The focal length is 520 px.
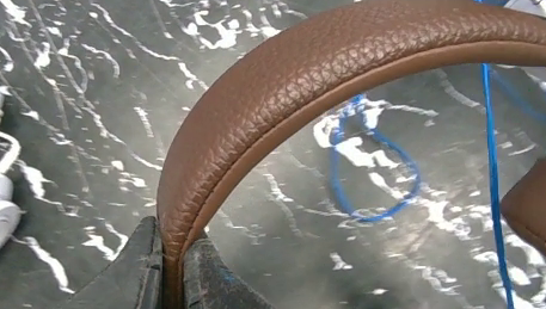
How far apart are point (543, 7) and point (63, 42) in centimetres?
36.4

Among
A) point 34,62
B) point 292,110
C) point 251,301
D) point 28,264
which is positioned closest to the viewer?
point 251,301

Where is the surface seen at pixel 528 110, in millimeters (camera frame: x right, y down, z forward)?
(190, -33, 428)

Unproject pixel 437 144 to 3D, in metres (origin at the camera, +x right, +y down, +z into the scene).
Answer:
(0.122, -0.007, 0.418)

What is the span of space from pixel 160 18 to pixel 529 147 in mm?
300

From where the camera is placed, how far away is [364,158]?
1.350 ft

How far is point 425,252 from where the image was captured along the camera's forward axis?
1.325 ft

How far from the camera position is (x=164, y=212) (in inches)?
4.63

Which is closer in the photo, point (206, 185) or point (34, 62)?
point (206, 185)

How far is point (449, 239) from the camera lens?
1.335 feet

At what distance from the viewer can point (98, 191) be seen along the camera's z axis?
389 millimetres

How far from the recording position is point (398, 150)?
415mm

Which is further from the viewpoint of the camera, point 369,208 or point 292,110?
point 369,208

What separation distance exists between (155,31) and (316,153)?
0.161 m

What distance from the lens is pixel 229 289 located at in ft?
0.295

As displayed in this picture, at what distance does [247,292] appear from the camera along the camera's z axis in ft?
0.292

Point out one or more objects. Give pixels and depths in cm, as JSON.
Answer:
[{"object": "brown headphones", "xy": [306, 66], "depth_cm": 10.9}]
